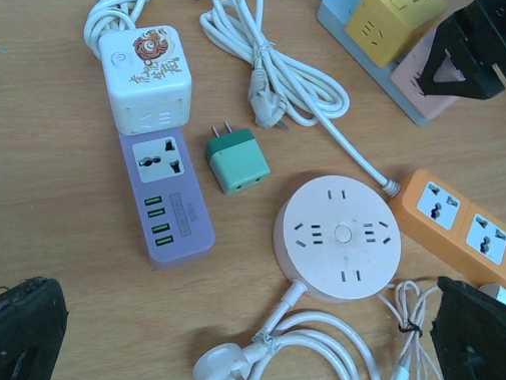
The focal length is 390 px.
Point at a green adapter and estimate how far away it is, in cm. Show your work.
Pixel: (234, 157)
Edges: (223, 134), (249, 186)
Apparent size = √((249 − 223)² + (186 − 134)²) = 58 px
True size ≈ 4.9 cm
Distance from the camera = focal length × true size / apparent size = 390 × 4.9 / 58 = 32.9 cm
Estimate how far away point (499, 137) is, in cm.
42.5
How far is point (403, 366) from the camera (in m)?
0.279
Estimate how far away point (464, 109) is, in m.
0.432
